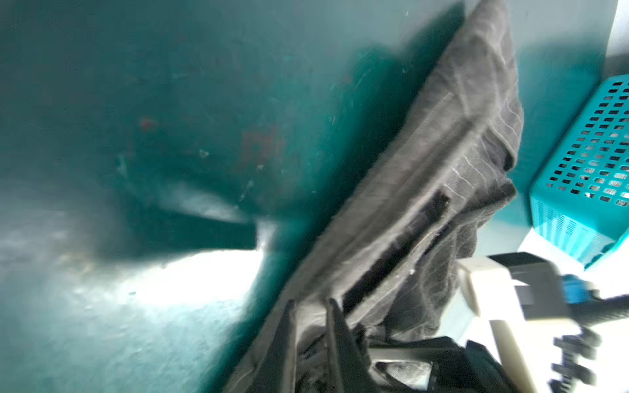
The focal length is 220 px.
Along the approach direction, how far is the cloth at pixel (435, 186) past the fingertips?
The fingertips would draw even with the cloth after a forward move of 0.028 meters.

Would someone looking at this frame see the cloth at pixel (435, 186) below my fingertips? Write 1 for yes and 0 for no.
0.

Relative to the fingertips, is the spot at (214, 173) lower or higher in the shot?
The spot at (214, 173) is higher in the shot.

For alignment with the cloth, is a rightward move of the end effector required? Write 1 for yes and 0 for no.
1

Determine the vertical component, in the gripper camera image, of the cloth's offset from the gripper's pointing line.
In the wrist camera image, the vertical offset of the cloth from the gripper's pointing line is 0.046 meters up.

